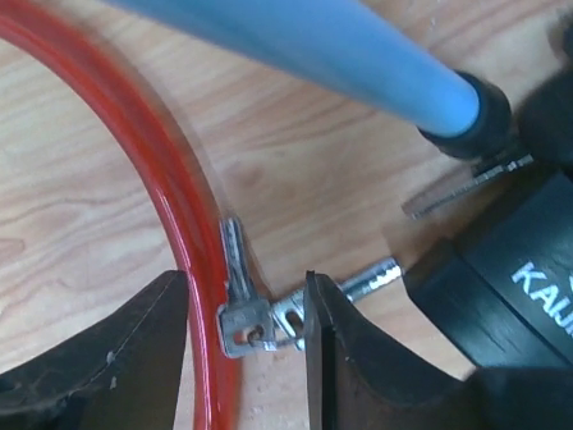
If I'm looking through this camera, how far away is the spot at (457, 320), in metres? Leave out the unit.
0.137
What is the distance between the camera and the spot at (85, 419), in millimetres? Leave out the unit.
67
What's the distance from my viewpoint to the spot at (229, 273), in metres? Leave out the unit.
0.167
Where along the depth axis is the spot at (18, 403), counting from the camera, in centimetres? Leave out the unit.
6.3
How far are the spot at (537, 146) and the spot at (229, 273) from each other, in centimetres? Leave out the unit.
9.1
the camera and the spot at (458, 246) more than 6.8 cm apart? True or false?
True
